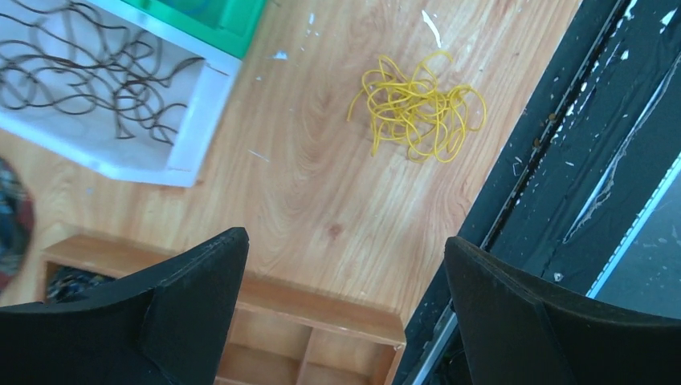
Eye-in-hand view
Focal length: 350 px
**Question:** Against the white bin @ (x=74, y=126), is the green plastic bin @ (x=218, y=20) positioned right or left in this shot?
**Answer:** right

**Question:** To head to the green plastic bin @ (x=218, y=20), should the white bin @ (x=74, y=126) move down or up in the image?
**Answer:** up

